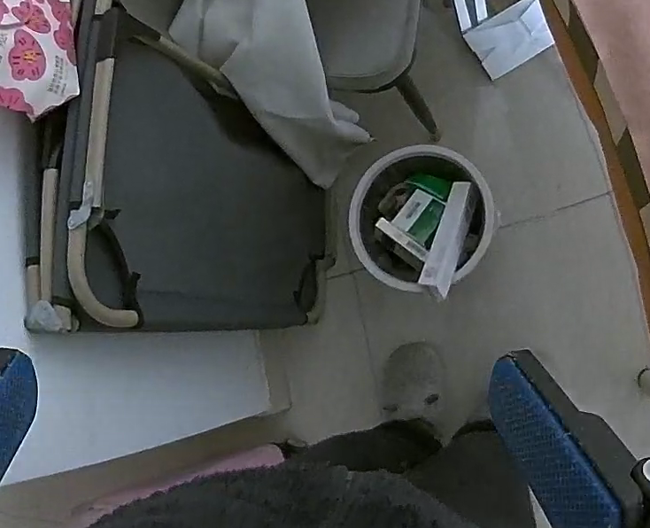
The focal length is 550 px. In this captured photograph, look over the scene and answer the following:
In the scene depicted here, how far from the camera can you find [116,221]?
65.4 centimetres

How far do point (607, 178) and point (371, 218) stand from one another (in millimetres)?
518

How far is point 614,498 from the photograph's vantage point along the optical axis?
74 mm

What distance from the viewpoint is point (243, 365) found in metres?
1.10

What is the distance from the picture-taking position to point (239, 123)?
0.90 metres

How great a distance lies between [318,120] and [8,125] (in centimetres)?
48.8

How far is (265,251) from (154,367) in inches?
11.73

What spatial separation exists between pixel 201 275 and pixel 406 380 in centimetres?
49.9

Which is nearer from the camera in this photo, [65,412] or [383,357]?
[65,412]

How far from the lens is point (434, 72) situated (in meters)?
1.19

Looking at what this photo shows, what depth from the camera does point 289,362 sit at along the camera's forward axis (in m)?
1.26

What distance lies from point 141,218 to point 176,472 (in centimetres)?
53.7

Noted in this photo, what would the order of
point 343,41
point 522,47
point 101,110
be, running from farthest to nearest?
point 522,47
point 343,41
point 101,110

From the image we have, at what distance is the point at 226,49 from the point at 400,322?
672 mm

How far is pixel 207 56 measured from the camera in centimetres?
81.4

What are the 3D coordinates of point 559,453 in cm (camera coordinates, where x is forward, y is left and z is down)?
(9.0, -4.3, 3.5)

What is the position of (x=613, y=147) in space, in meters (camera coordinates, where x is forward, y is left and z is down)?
(0.540, -0.323, -0.118)

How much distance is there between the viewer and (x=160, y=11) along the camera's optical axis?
0.78 metres

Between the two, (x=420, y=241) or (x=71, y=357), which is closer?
(x=71, y=357)

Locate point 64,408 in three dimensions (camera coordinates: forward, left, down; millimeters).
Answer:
(652, 337, 201)

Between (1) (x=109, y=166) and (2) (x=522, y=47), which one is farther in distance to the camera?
(2) (x=522, y=47)

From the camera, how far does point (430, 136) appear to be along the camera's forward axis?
1177mm

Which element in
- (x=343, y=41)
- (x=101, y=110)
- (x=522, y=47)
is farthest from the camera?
(x=522, y=47)
